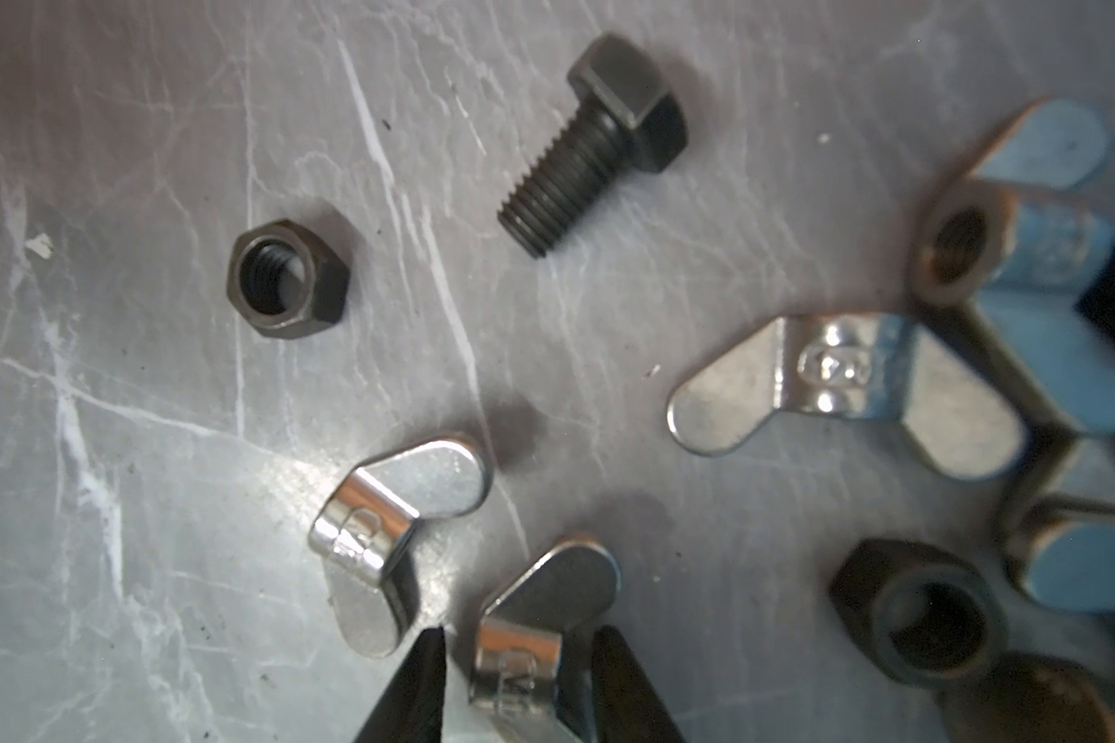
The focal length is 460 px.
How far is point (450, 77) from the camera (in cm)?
9.8
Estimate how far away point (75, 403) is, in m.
0.115
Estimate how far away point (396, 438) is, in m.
0.103
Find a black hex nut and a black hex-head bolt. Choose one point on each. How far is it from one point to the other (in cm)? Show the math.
Black hex nut: at (921, 613), depth ≈ 8.7 cm
Black hex-head bolt: at (624, 130), depth ≈ 7.5 cm
Gap across the image ≈ 10.0 cm
Depth gap = 8.7 − 7.5 = 1.2 cm
Total distance = √(gap across the image² + depth gap²) = √(10.0² + 1.2²) = 10.1 cm
